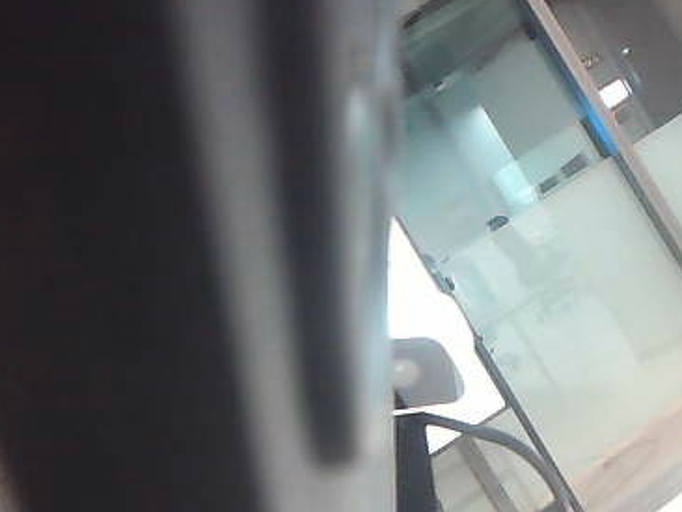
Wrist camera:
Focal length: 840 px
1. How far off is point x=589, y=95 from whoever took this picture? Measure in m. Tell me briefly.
Somewhere near 3.29 meters.
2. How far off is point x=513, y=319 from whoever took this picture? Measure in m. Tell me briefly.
Somewhere near 3.27 meters.
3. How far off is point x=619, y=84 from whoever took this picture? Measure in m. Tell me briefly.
Somewhere near 3.36 meters.
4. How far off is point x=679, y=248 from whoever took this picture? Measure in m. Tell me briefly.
Somewhere near 3.19 meters.
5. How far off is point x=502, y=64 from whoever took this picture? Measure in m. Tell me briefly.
Somewhere near 3.42 meters.
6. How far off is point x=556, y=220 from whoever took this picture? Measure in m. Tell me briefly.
Somewhere near 3.30 meters.
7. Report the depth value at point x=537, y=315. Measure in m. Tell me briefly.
3.26 meters from the camera.
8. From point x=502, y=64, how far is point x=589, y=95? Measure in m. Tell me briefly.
0.38 meters
